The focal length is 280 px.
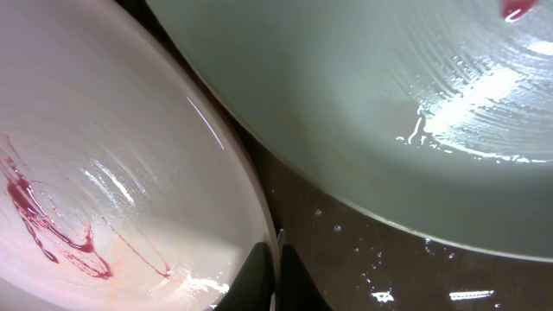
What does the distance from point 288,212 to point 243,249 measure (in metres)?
0.022

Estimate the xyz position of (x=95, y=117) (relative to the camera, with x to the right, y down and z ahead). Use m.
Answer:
(-0.056, -0.011, 0.087)

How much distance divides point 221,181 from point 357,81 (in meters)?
0.051

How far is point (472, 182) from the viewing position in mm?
82

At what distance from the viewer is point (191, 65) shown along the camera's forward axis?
0.075 metres

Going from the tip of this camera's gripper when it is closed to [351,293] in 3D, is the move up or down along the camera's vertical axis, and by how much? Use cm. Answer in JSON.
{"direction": "down", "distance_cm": 2.2}

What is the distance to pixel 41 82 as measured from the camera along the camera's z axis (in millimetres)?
84

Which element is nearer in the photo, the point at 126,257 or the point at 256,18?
the point at 256,18

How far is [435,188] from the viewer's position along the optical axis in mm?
83

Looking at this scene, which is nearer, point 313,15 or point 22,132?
point 313,15

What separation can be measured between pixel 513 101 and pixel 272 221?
0.078 meters

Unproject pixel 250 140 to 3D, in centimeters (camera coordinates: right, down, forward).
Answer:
(-0.7, -0.4, 8.6)

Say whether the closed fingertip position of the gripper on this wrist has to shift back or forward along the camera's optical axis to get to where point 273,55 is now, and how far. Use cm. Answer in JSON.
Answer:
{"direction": "back", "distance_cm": 2.4}

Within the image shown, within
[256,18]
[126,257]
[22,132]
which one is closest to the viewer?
[256,18]

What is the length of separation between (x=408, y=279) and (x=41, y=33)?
0.471 ft

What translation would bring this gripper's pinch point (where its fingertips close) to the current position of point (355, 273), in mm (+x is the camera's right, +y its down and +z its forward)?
(32, 11, 14)

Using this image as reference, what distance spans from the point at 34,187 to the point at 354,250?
122mm

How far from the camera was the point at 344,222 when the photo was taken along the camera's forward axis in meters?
0.098

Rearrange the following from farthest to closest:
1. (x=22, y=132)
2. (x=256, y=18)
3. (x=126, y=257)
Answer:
1. (x=126, y=257)
2. (x=22, y=132)
3. (x=256, y=18)

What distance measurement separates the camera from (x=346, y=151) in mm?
81

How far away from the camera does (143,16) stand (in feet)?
0.237

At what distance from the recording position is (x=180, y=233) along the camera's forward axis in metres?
0.105

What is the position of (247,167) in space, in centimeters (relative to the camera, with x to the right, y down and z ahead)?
(-0.8, 0.4, 8.8)

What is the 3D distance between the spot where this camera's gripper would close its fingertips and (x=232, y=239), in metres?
0.017

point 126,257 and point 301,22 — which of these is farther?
point 126,257

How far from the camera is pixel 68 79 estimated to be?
0.082 metres

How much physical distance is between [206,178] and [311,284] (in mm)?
46
